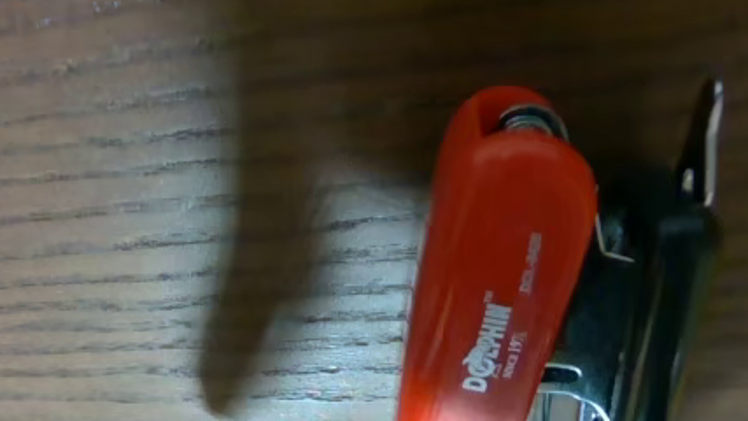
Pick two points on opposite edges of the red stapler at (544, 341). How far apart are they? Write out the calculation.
Physical size: about 3.1 cm
Endpoints: (411, 319), (681, 364)
Size in the image = sqrt((681 - 411)^2 + (364 - 319)^2) = 274 px
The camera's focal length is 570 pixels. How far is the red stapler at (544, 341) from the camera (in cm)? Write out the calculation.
Distance = focal length * physical size / size in the image = 570 * 3.1 / 274 = 6.4 cm
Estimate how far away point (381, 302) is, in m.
0.09
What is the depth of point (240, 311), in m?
0.09
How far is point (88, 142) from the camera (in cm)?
8.1
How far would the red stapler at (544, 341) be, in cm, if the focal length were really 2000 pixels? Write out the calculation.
Distance = focal length * physical size / size in the image = 2000 * 3.1 / 274 = 22.6 cm
